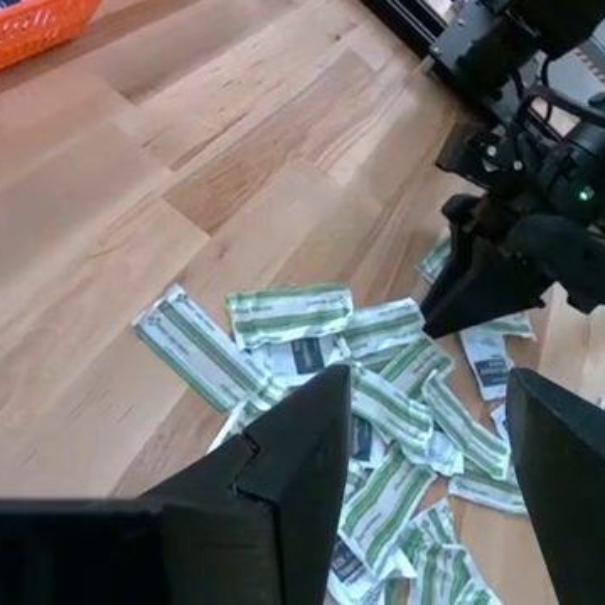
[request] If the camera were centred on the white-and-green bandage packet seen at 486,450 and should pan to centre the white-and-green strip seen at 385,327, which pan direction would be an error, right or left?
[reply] right
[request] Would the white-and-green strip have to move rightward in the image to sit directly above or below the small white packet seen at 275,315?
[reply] no
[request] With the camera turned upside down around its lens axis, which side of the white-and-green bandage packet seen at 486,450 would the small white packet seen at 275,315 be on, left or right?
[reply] right
